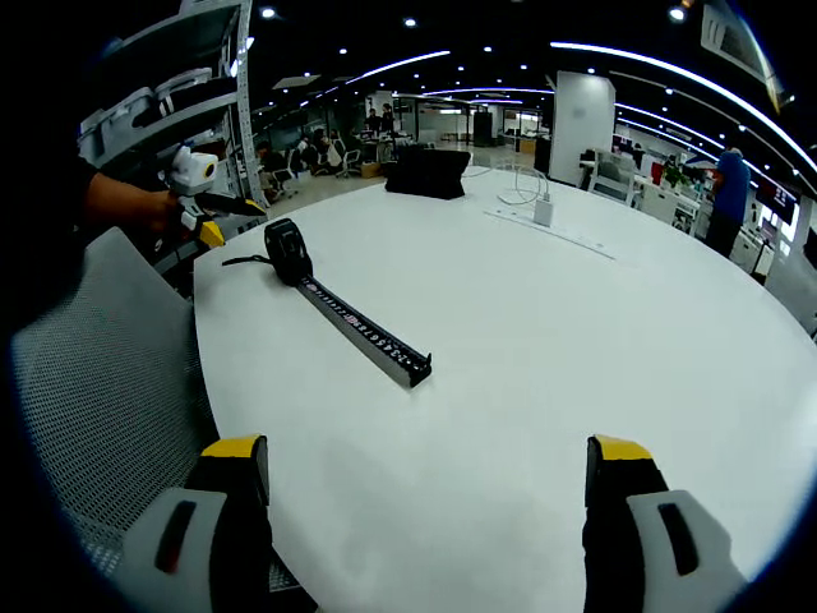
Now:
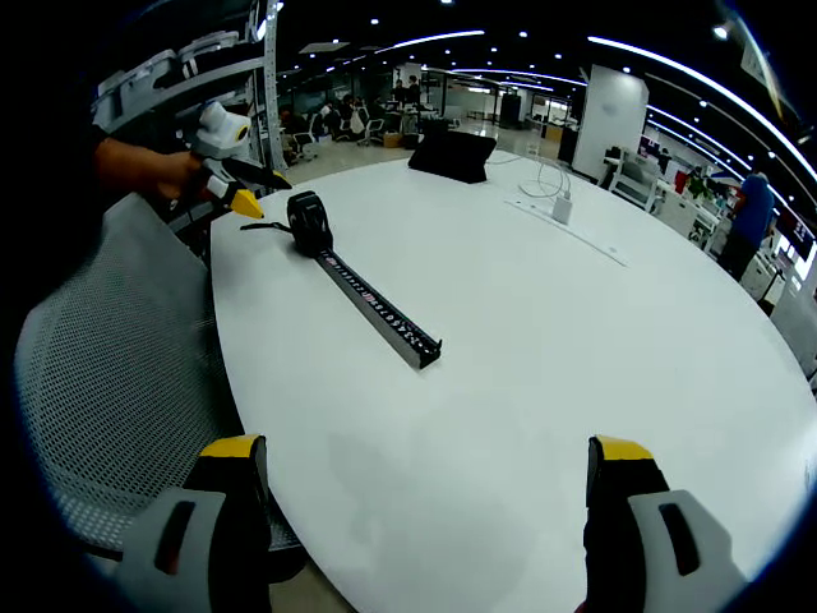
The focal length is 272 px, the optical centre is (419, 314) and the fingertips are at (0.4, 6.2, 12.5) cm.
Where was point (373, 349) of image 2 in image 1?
[360, 371]
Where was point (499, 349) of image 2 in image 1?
[493, 357]
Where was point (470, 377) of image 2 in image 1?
[465, 389]
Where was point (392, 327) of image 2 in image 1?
[378, 347]
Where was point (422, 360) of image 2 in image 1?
[412, 377]
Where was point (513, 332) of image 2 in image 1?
[506, 338]
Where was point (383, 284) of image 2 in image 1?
[365, 305]
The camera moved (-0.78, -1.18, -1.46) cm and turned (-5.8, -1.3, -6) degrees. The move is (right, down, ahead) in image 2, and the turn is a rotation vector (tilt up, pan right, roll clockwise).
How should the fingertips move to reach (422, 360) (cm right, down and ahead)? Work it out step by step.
Same point in image 1: (412, 377)
Lens distortion: too large to triangulate
Depth by eye ≈ 23.3 cm
Right of the camera = (x - centre x) · depth / focal length = (422 - 419) · 23.3 / 272 = 0.3 cm
Down from the camera = (y - centre y) · depth / focal length = (360 - 314) · 23.3 / 272 = 3.9 cm
Offset = (right, down, depth) - fingertips = (0.3, 3.9, 23.3) - (0.4, 6.2, 12.5) = (-0.1, -2.3, 10.8) cm
Is that point where the fingertips would close? no
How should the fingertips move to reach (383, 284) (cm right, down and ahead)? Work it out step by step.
Same point in image 1: (365, 305)
Lens distortion: small
With the camera's turn undone = (365, 305) rotated by (5.8, 1.3, 6) degrees = (374, 272)
Shift in y = 272 - 284 = -12 px
Pixels from centre = 272 - 314 = -42 px
Depth = (focal length · move down - pixels from centre · move ahead) / shift = (272 · (-1.18) - (-42) · (-1.46)) / (-12) = (-320.96 - 61.32) / (-12) = -382.28 / (-12) = 31.9 cm
Right of the camera = (x - centre x) · depth / focal length = (383 - 419) · 31.9 / 272 = -4.2 cm
Down from the camera = (y - centre y) · depth / focal length = (284 - 314) · 31.9 / 272 = -3.5 cm
Offset = (right, down, depth) - fingertips = (-4.2, -3.5, 31.9) - (0.4, 6.2, 12.5) = (-4.6, -9.7, 19.4) cm
Is that point where the fingertips would close? no
